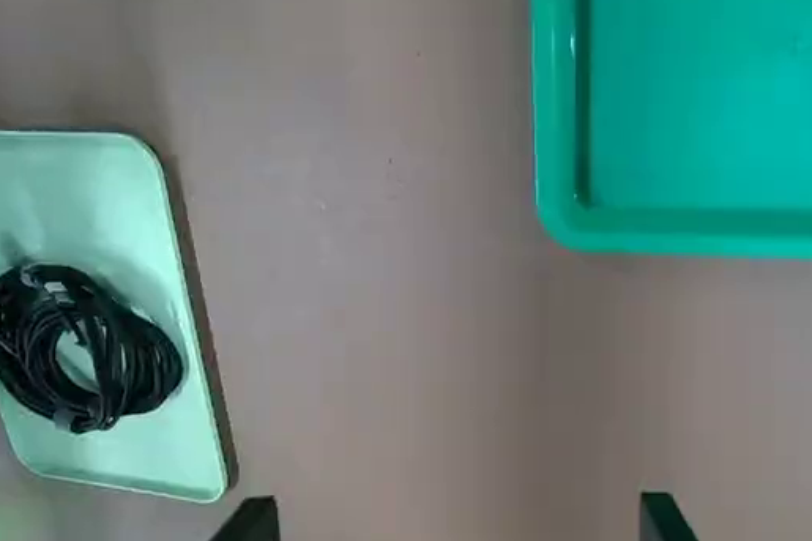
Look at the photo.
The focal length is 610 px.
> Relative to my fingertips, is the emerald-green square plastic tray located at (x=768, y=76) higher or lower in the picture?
higher
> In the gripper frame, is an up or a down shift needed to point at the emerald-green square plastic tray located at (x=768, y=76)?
up
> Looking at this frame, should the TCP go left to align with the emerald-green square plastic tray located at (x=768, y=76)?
no
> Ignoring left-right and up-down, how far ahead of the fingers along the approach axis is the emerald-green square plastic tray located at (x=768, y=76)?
25.5 cm
